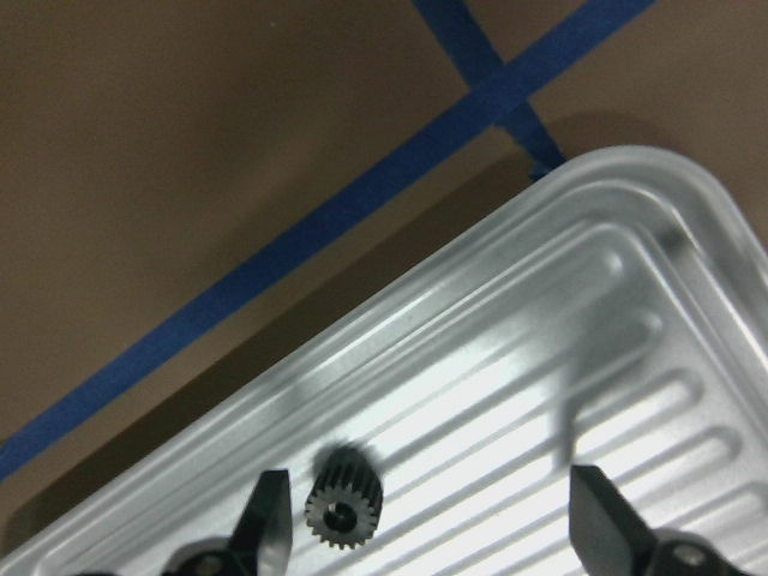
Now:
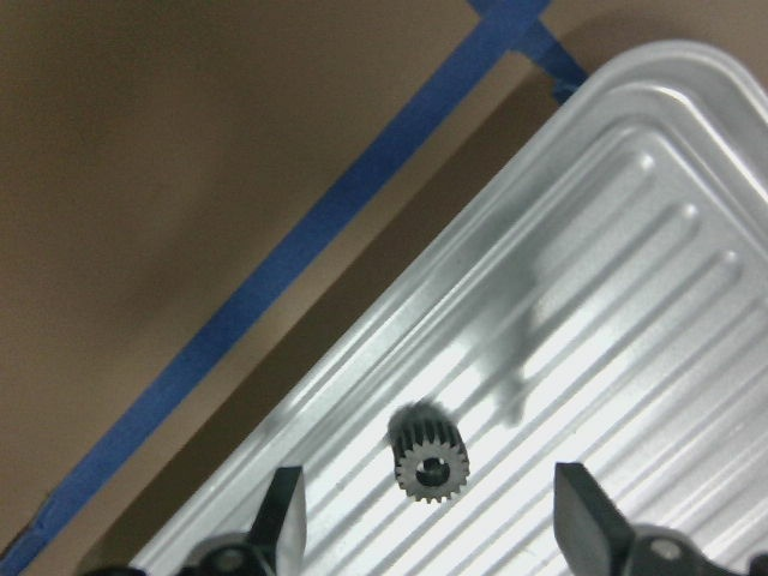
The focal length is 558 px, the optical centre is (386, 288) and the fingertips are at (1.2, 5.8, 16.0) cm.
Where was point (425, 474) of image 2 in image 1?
[336, 518]
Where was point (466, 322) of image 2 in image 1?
[419, 370]
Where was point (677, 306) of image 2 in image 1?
[625, 414]
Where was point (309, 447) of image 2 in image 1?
[236, 460]
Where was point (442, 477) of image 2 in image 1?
[348, 524]
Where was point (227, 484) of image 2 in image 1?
[144, 482]
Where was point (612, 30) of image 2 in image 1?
[598, 126]
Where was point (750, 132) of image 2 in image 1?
[726, 255]
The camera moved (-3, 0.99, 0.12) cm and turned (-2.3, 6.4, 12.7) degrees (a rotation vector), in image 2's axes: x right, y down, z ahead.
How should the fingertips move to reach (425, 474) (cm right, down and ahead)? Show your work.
In image 1: (336, 518)
Lens distortion: small
Corrected for the turn = (336, 518) rotated by (2.3, -6.4, -12.7) degrees = (324, 507)
Parallax in x = 324 − 425 = -101 px
Pixels from centre = 324 − 386 = -62 px
Depth = (focal length × move right − pixels from centre × move ahead) / parallax = (558 × (-3) − (-62) × 0.12) / (-101) = (-1674 − (-7.44)) / (-101) = -1666.56 / (-101) = 16.5 cm
Right of the camera = (x − centre x) × depth / focal length = (425 − 386) × 16.5 / 558 = 1.2 cm
Down from the camera = (y − centre y) × depth / focal length = (474 − 288) × 16.5 / 558 = 5.5 cm
From the fingertips = (right, down, depth) − fingertips = (1.2, 5.5, 16.5) − (1.2, 5.8, 16.0) = (0.0, -0.3, 0.5) cm
Between the fingers? yes
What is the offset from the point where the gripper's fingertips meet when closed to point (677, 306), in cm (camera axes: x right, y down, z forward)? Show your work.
In image 1: (625, 414)
Lens distortion: small
Corrected for the turn = (625, 414) rotated by (2.3, -6.4, -12.7) degrees = (572, 340)
Parallax in x = 572 − 677 = -105 px
Pixels from centre = 572 − 386 = 186 px
Depth = (focal length × move right − pixels from centre × move ahead) / parallax = (558 × (-3) − 186 × 0.12) / (-105) = (-1674 − 22.32) / (-105) = -1696.32 / (-105) = 16.2 cm
Right of the camera = (x − centre x) × depth / focal length = (677 − 386) × 16.2 / 558 = 8.4 cm
Down from the camera = (y − centre y) × depth / focal length = (306 − 288) × 16.2 / 558 = 0.5 cm
From the fingertips = (right, down, depth) − fingertips = (8.4, 0.5, 16.2) − (1.2, 5.8, 16.0) = (7.2, -5.3, 0.2) cm
Between the fingers? no
